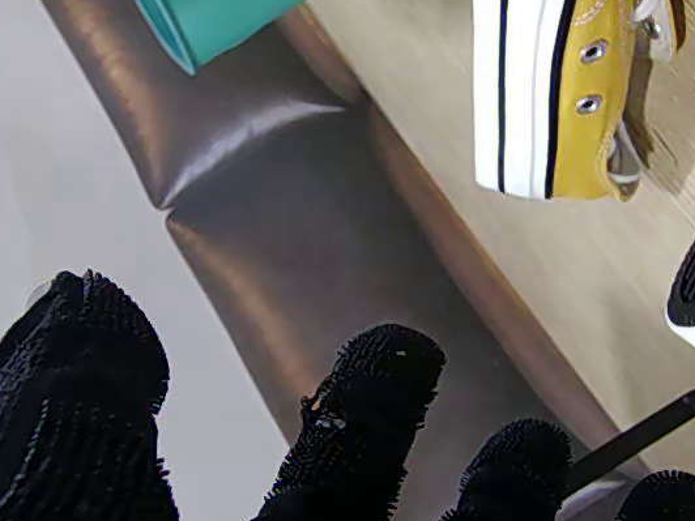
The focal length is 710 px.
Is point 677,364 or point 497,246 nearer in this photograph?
point 677,364

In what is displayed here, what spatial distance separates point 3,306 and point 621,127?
535 millimetres

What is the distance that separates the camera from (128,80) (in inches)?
28.18

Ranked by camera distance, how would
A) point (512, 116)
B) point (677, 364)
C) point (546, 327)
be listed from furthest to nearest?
point (546, 327) → point (677, 364) → point (512, 116)

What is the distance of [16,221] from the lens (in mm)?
659

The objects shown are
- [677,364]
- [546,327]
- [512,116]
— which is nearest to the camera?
[512,116]

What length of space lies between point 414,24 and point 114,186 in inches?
13.16

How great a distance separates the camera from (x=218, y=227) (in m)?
0.656

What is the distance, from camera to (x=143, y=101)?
70.8 cm

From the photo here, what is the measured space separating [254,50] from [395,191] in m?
0.213

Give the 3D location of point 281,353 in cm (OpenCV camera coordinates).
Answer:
(-5.5, 7.9, 60.3)

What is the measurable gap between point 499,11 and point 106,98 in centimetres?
55.6

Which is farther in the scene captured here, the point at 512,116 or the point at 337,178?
the point at 337,178

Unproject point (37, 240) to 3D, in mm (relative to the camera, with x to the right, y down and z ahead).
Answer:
(-279, -17, 652)

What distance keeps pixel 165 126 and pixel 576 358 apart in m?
0.435

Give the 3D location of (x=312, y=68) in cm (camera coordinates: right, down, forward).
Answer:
(-3.3, -18.8, 71.2)

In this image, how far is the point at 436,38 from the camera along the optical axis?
1.538 ft

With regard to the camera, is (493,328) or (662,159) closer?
(662,159)

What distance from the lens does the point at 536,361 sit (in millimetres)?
563

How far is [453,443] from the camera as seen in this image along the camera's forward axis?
54.4 centimetres

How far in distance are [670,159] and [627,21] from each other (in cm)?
8.5

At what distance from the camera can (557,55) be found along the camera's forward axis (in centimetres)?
24.1

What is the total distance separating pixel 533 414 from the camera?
1.787 feet
